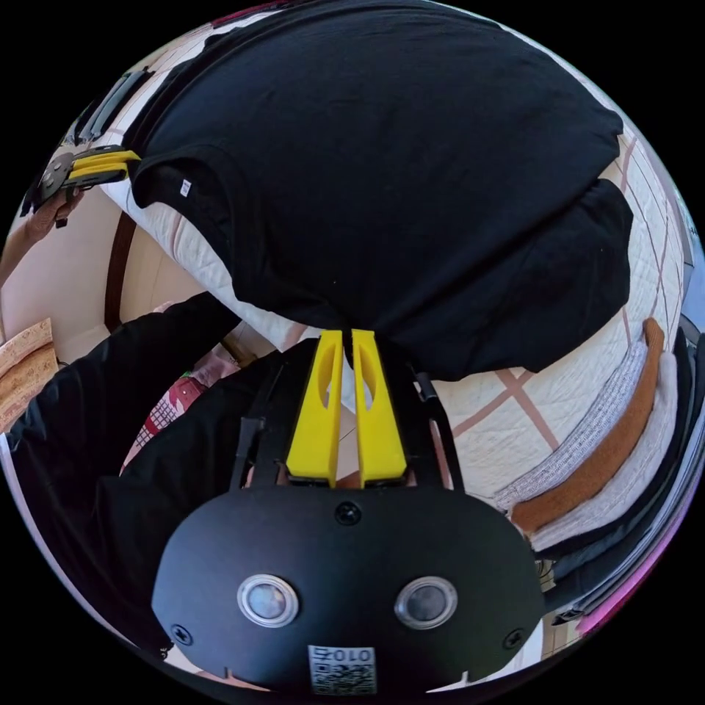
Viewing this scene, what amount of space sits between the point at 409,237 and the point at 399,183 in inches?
1.78

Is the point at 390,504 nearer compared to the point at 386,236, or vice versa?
the point at 390,504

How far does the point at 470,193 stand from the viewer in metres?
0.112

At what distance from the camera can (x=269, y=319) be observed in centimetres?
22.9

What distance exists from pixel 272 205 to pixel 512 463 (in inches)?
17.32

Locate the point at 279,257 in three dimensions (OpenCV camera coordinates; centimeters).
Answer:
(-6.8, -9.5, 17.0)

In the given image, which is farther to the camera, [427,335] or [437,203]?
[427,335]

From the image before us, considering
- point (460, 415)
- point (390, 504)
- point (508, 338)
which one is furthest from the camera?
point (460, 415)

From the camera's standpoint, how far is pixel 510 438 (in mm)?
221

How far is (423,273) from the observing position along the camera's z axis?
15.0cm

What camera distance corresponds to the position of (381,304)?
171 mm

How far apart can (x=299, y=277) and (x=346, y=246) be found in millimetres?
52

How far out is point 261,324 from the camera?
0.237 m

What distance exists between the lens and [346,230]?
0.147 m

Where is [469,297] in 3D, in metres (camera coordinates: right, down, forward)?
(0.095, -0.051, 0.149)

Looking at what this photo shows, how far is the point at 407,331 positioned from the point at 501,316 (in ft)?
0.289

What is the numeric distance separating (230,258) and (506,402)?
347 mm

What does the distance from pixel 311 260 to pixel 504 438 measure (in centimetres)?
31.1

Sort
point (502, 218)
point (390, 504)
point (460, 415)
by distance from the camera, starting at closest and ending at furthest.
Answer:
point (390, 504)
point (502, 218)
point (460, 415)

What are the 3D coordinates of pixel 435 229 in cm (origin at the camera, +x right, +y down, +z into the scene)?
(6.3, -10.0, 13.2)

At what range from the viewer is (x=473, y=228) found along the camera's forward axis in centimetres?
12.4

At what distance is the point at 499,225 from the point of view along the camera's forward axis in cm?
11.6

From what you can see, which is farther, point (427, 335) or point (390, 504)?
point (427, 335)
